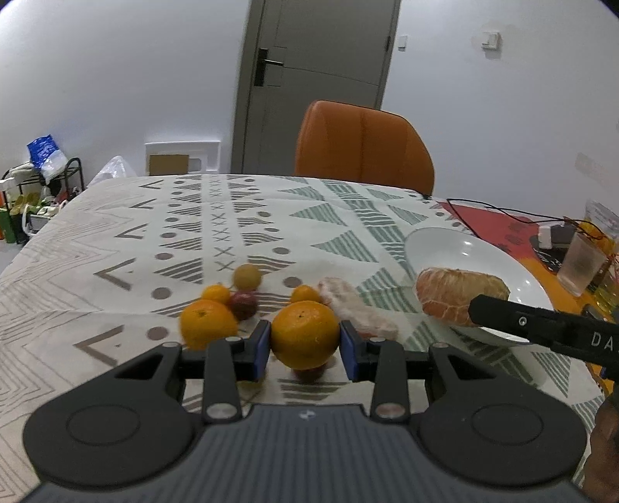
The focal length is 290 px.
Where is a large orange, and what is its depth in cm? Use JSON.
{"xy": [304, 331], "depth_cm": 13.3}
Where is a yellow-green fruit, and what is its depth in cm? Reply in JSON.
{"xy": [248, 276], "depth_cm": 25.2}
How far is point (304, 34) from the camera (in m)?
1.275
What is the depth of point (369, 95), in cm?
157.3
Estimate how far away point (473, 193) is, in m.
1.010
